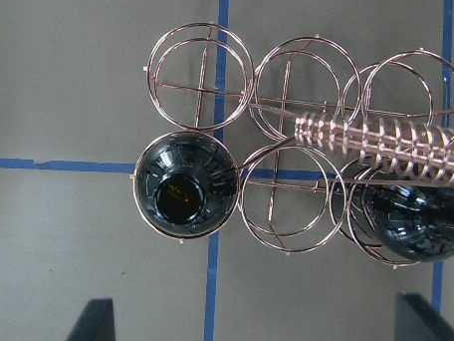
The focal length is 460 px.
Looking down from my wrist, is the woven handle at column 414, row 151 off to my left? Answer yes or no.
no
